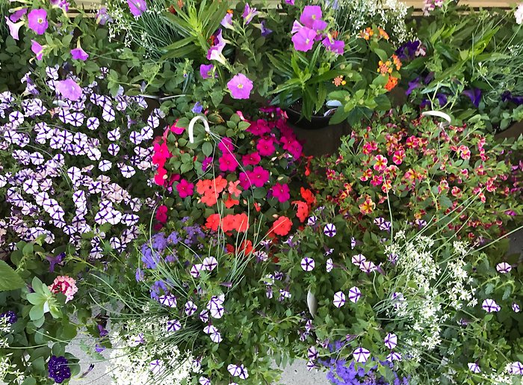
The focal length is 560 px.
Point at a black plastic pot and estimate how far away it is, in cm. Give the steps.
Location: (306, 122)
Opposite edges: (287, 115), (328, 125)
Apparent size = sqrt((328 - 287)^2 + (125 - 115)^2) = 42 px
Real size ≈ 11.0 cm
Distance from the camera = focal length * real size / apparent size = 560 * 11.0 / 42 = 146.7 cm
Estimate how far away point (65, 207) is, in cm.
124.6
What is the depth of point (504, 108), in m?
1.21
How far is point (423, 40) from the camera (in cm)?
118.1
